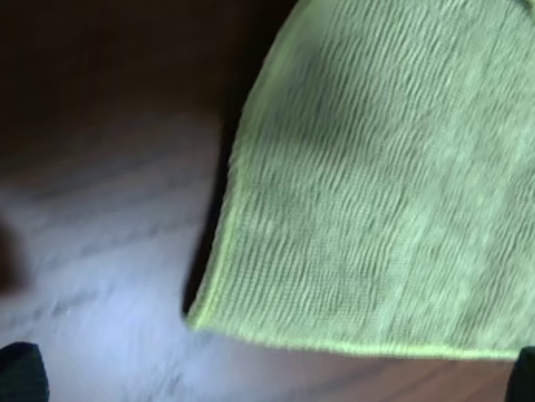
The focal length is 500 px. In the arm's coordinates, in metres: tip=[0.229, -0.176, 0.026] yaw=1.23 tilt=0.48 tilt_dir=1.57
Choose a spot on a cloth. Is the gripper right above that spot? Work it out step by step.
Cloth: pixel (500, 133)
Where the gripper would land: (208, 297)
Offset right in the image ≈ 0.095 m
Offset up in the image ≈ 0.034 m
Image right, in the arm's axes = (cos(yaw), sin(yaw)) = (cos(1.23), sin(1.23)) = (0.334, 0.942)
Image up, in the arm's axes = (-sin(yaw), cos(yaw)) = (-0.942, 0.334)
Move = offset right · image right + offset up · image up = 0.095 · (0.334, 0.942) + 0.034 · (-0.942, 0.334) = (0.000, 0.101) m
New position = tip + move = (0.229, -0.176) + (0.000, 0.101) = (0.229, -0.075) m
Length of the move = √(0.000² + 0.101²) = 0.101 m
Lined up (within 0.02 m)? 0.101 ≥ 0.02, so no
